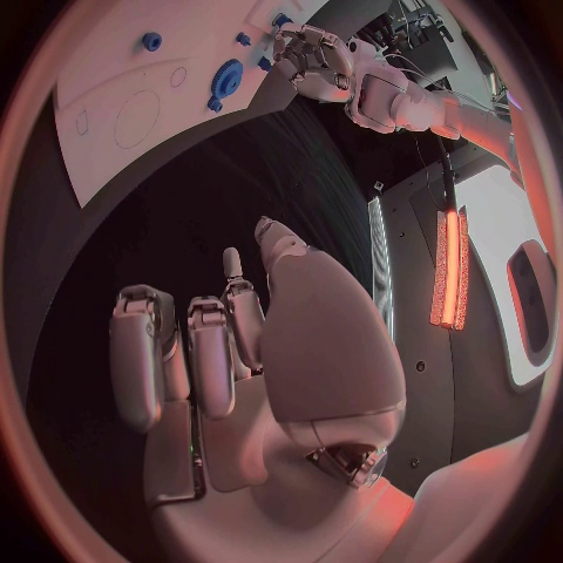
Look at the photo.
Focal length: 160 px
The scene depth at the surface at column 394, row 323 is 1.49 metres.
The surface at column 311, row 233 is at a depth of 1.09 metres.
The estimated depth of the surface at column 202, row 135 from the camera is 0.28 metres.
The surface at column 311, row 233 and the surface at column 394, row 323 sit about 1.33 metres from each other.
From the camera's viewpoint, the farther of the surface at column 359, row 149 and the surface at column 203, row 131 is the surface at column 359, row 149.
From the look of it, the surface at column 370, row 207 is 2.96 metres from the camera.
The actual distance between the surface at column 367, row 141 and the surface at column 203, row 131 is close to 3.43 metres.
From where the picture was taken, the surface at column 367, row 141 is about 2.34 metres away.
